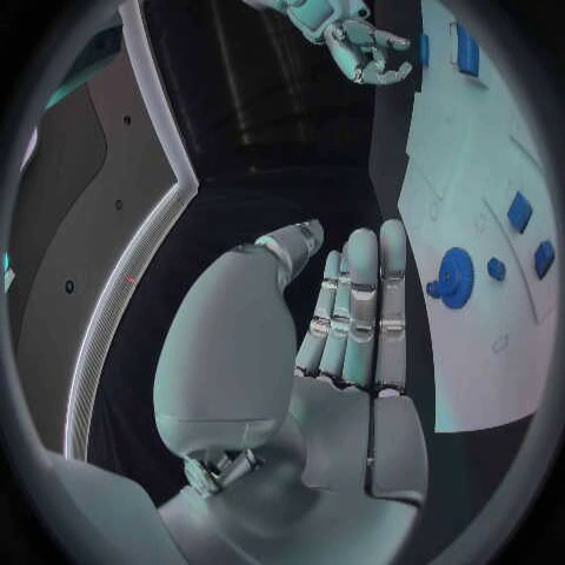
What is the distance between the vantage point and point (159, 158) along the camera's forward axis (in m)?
1.431

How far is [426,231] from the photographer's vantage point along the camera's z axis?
0.654ft

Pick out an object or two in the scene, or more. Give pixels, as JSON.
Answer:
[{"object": "knob", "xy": [456, 277]}]
